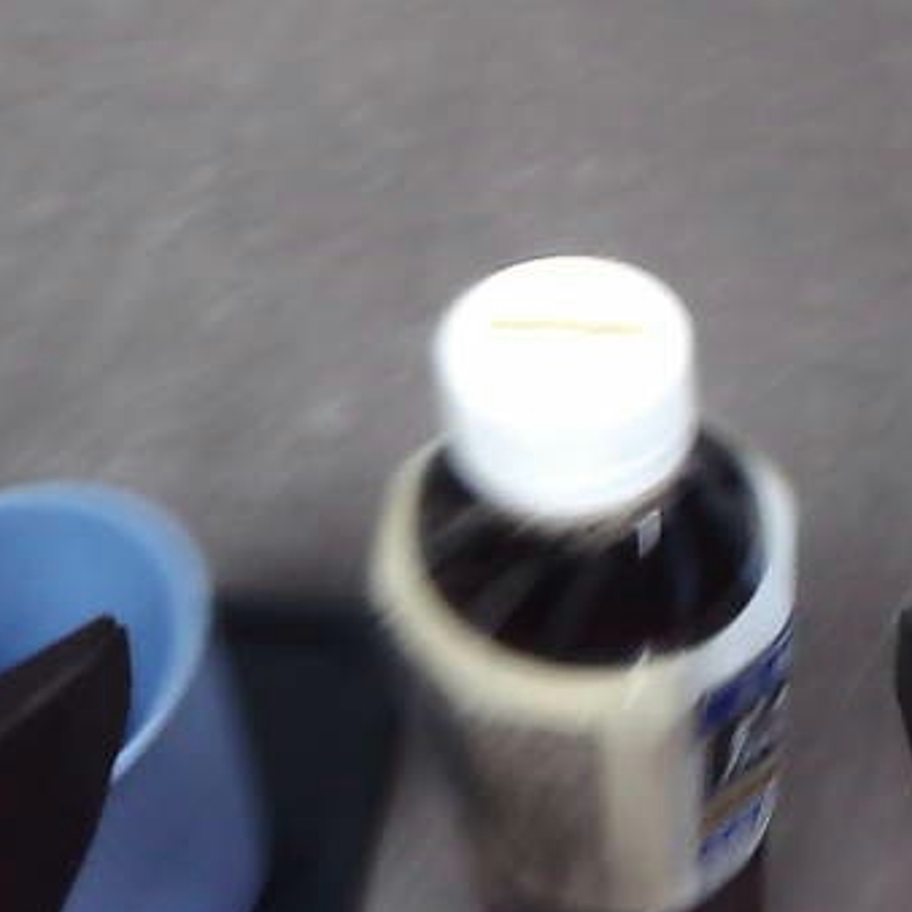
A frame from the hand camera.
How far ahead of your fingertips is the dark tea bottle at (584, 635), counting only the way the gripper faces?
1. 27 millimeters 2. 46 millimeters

1

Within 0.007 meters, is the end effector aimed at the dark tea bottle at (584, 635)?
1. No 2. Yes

1

